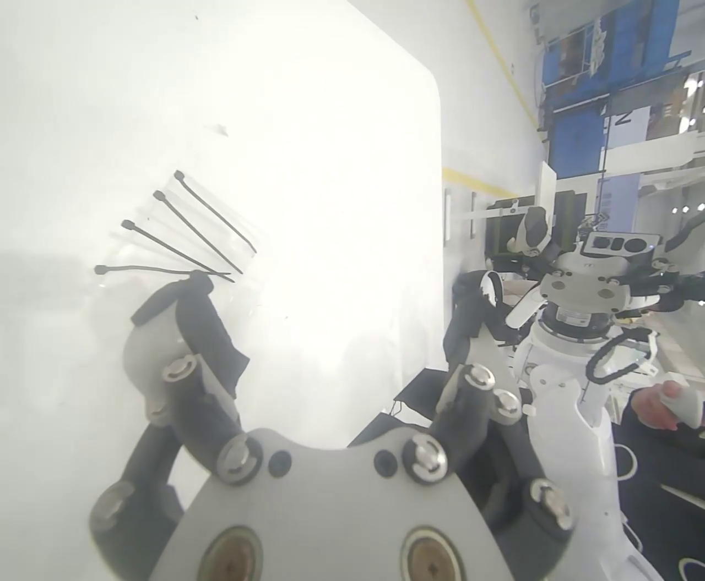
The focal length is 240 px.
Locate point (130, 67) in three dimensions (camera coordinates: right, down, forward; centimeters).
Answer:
(-14.8, -15.7, 17.4)

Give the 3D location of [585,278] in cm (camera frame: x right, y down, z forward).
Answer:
(28.2, -1.2, 28.2)

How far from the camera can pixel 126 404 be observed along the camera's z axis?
0.181 meters

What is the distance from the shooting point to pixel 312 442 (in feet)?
1.045

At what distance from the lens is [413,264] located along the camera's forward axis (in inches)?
19.15

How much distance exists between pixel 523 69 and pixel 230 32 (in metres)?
4.714

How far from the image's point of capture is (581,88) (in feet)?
11.450

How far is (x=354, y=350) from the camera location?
1.217 feet

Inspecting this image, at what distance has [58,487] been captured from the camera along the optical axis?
158 millimetres

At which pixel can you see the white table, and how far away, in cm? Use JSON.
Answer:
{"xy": [342, 136], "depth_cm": 32.3}

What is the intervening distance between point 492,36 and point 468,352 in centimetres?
371.0

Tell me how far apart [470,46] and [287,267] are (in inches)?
118.63

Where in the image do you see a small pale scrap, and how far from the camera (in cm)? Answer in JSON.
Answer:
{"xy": [221, 129], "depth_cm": 21.8}

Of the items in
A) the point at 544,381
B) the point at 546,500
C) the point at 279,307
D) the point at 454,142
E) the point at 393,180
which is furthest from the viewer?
the point at 454,142

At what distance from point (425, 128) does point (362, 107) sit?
192 mm

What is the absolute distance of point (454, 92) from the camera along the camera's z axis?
1.991 meters

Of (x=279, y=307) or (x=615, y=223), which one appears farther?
(x=615, y=223)

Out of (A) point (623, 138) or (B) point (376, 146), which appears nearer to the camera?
(B) point (376, 146)

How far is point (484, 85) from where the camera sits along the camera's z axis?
241.9 cm
